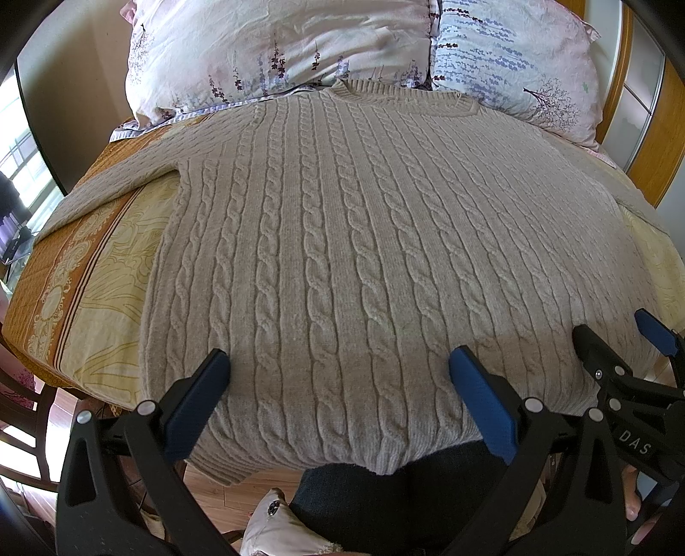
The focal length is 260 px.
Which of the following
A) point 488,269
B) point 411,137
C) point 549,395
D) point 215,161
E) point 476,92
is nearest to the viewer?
point 549,395

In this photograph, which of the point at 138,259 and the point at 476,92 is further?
the point at 476,92

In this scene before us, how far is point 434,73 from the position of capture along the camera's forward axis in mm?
305

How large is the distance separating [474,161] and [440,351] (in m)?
0.188

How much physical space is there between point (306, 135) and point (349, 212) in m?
0.123

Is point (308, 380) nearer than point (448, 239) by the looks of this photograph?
Yes

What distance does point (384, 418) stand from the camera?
9.6 cm

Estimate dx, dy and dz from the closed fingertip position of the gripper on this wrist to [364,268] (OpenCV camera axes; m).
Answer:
(0.012, -0.040, 0.002)

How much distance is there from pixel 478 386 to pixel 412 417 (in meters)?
0.031

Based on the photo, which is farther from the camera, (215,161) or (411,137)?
(411,137)

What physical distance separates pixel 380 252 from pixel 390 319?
39 millimetres

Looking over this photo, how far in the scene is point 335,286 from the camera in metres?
0.127

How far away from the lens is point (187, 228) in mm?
150

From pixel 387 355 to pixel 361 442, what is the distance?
40 mm

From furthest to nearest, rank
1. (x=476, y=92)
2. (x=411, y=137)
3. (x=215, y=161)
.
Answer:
(x=476, y=92), (x=411, y=137), (x=215, y=161)

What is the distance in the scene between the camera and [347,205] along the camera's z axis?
162 mm

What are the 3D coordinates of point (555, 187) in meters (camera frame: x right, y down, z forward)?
(0.224, -0.096, 0.194)

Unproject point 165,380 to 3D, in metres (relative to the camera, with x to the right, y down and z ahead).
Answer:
(-0.083, 0.048, 0.098)

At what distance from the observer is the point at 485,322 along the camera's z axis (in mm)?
115

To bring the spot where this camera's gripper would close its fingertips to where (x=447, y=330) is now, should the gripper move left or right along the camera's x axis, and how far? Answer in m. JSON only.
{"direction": "right", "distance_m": 0.050}

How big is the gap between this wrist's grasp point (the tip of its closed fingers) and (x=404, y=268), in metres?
0.053

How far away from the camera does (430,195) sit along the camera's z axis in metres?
0.170

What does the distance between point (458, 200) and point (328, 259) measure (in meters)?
0.105

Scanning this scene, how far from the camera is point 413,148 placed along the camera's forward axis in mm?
212

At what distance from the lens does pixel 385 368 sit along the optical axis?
0.348 feet

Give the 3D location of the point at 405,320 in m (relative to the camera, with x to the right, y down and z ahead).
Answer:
(0.030, 0.019, 0.117)

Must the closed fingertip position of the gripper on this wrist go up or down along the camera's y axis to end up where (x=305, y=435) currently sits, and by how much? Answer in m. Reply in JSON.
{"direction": "down", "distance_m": 0.029}
